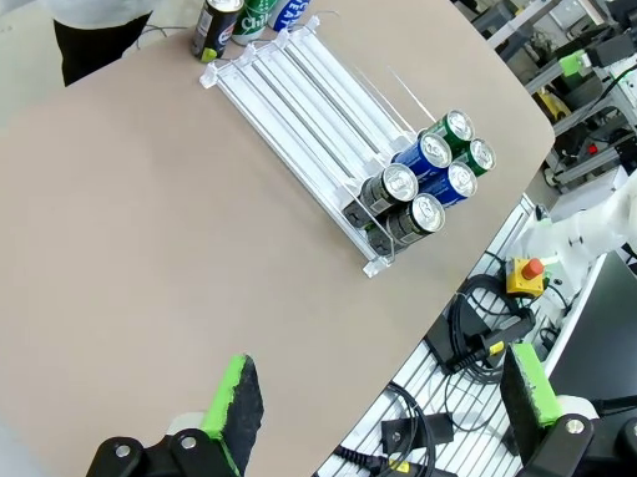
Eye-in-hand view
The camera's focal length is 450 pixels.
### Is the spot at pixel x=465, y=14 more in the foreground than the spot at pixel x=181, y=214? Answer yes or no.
no

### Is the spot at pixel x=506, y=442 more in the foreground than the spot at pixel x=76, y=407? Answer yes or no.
no

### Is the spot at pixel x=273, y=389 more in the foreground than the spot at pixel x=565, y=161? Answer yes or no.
yes

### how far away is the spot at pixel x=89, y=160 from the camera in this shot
~52 cm

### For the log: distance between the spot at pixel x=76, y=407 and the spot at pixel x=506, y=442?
~81 cm

